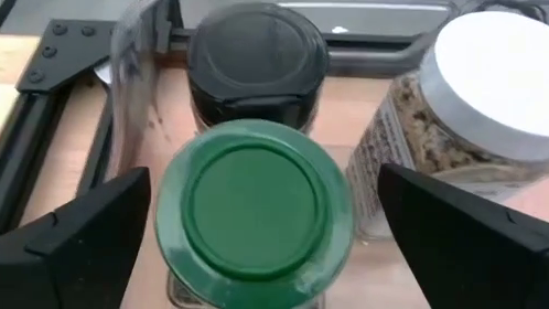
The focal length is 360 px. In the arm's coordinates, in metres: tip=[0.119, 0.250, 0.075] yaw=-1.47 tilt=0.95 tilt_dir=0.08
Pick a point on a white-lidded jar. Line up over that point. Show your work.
White-lidded jar: pixel (512, 94)
Spot straight below the gripper: (261, 176)
Error right in the image ≈ 0.066 m
Error up in the image ≈ 0.012 m
Image right, in the arm's axes = (cos(yaw), sin(yaw)) = (cos(-1.47), sin(-1.47)) = (0.101, -0.995)
Image up, in the arm's axes = (-sin(yaw), cos(yaw)) = (0.995, 0.101)
Move = error right × image right + error up × image up = 0.066 × (0.101, -0.995) + 0.012 × (0.995, 0.101) = (0.019, -0.064) m
Goal = tip + move = (0.119, 0.250) + (0.019, -0.064) = (0.138, 0.186) m
Distance to move = √(0.019² + (-0.064)²) = 0.067 m
Already lined up (within 0.02 m)? 0.067 ≥ 0.02, so no
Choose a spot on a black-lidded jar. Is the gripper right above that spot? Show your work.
Black-lidded jar: pixel (258, 56)
Spot straight below the gripper: (261, 176)
Error right in the image ≈ -0.001 m
Error up in the image ≈ 0.028 m
Image right, in the arm's axes = (cos(yaw), sin(yaw)) = (cos(-1.47), sin(-1.47)) = (0.101, -0.995)
Image up, in the arm's axes = (-sin(yaw), cos(yaw)) = (0.995, 0.101)
Move = error right × image right + error up × image up = -0.001 × (0.101, -0.995) + 0.028 × (0.995, 0.101) = (0.028, 0.004) m
Goal = tip + move = (0.119, 0.250) + (0.028, 0.004) = (0.147, 0.254) m
Distance to move = √(0.028² + 0.004²) = 0.028 m
Lined up (within 0.02 m)? 0.028 ≥ 0.02, so no
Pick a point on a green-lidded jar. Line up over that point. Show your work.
Green-lidded jar: pixel (254, 203)
Spot straight below the gripper: (261, 176)
Error right in the image ≈ -0.005 m
Error up in the image ≈ -0.017 m
Image right, in the arm's axes = (cos(yaw), sin(yaw)) = (cos(-1.47), sin(-1.47)) = (0.101, -0.995)
Image up, in the arm's axes = (-sin(yaw), cos(yaw)) = (0.995, 0.101)
Move = error right × image right + error up × image up = -0.005 × (0.101, -0.995) + (-0.017) × (0.995, 0.101) = (-0.017, 0.003) m
Goal = tip + move = (0.119, 0.250) + (-0.017, 0.003) = (0.102, 0.253) m
Distance to move = √((-0.017)² + 0.003²) = 0.017 m
Already lined up (within 0.02 m)? 0.017 < 0.02, so yes
